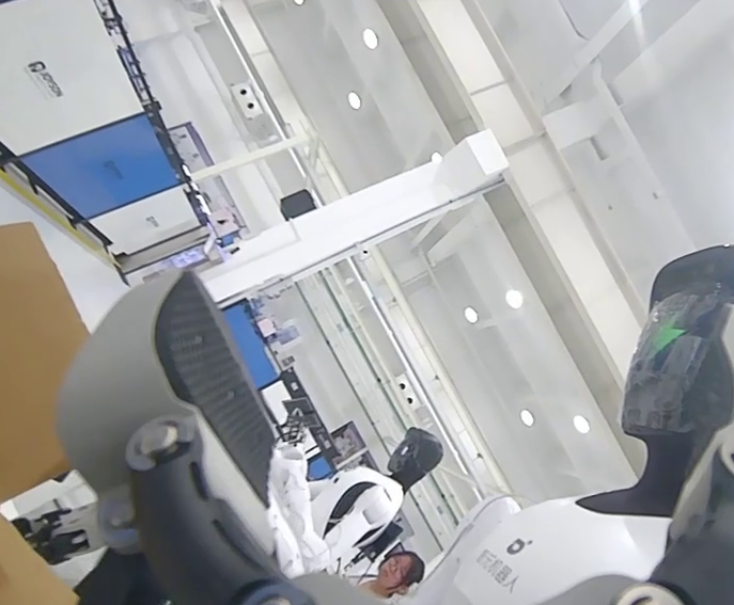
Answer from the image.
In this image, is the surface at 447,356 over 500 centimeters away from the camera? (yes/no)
Yes
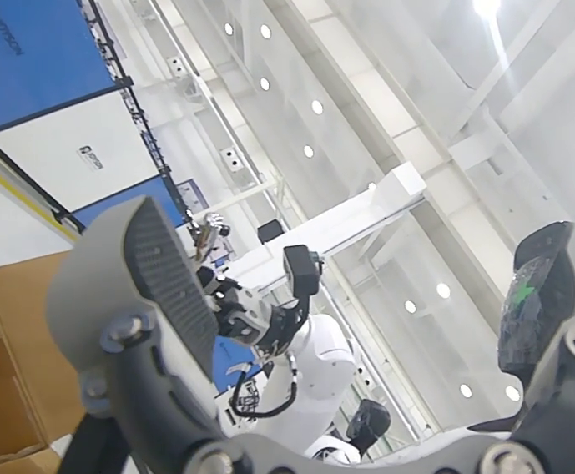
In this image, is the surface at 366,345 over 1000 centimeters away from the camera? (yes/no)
No
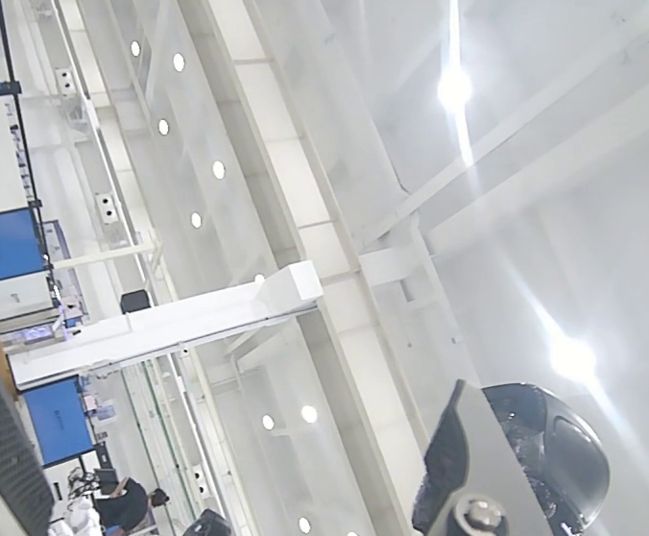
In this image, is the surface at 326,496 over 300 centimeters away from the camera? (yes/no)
Yes
